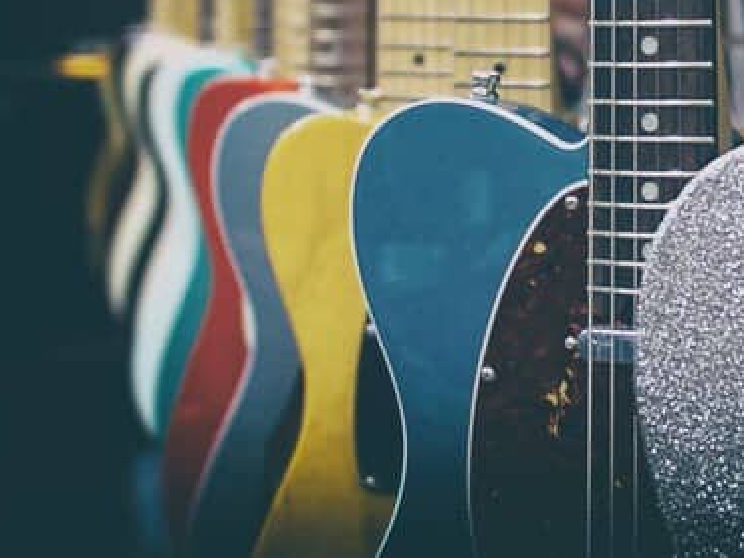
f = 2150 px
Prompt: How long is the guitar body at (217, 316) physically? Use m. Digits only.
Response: 0.33

